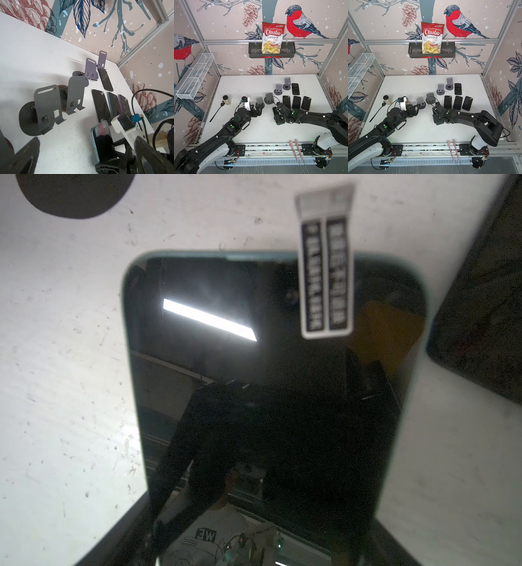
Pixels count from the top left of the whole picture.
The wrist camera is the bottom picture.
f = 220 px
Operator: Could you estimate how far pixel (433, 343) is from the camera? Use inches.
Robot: 4.1 inches
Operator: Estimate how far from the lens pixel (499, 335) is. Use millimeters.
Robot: 102 millimeters
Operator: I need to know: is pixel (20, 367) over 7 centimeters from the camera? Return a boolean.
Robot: true
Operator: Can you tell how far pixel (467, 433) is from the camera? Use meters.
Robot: 0.106 meters
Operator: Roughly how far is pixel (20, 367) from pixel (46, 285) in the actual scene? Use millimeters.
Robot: 50 millimeters
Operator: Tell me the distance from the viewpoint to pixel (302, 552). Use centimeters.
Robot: 7.4 centimeters
